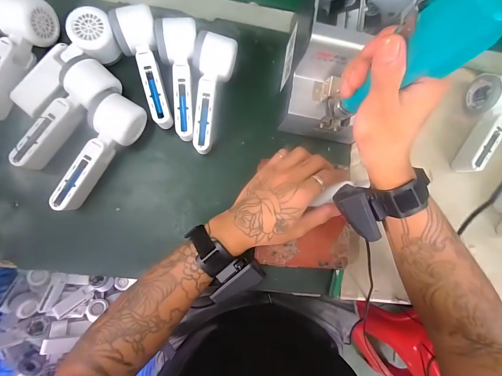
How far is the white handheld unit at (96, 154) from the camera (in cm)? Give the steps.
Opposite edges: (128, 99), (70, 210)
Physical size ≈ 16.6 cm
Size in pixels = sqrt((128 - 70)^2 + (210 - 99)^2) = 125 px
Focal length ≈ 280 px
Depth = focal length * physical size / size in pixels = 280 * 16.6 / 125 = 37.2 cm
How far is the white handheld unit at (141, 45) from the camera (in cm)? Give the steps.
Opposite edges: (137, 4), (162, 128)
Physical size ≈ 17.8 cm
Size in pixels = sqrt((162 - 137)^2 + (128 - 4)^2) = 126 px
Depth = focal length * physical size / size in pixels = 280 * 17.8 / 126 = 39.6 cm
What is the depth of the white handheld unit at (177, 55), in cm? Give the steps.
Opposite edges: (182, 17), (182, 140)
Physical size ≈ 17.4 cm
Size in pixels = 140 - 17 = 123 px
Depth = focal length * physical size / size in pixels = 280 * 17.4 / 123 = 39.6 cm
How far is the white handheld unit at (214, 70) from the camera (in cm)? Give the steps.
Opposite edges: (218, 34), (196, 150)
Physical size ≈ 16.8 cm
Size in pixels = sqrt((218 - 196)^2 + (150 - 34)^2) = 118 px
Depth = focal length * physical size / size in pixels = 280 * 16.8 / 118 = 39.9 cm
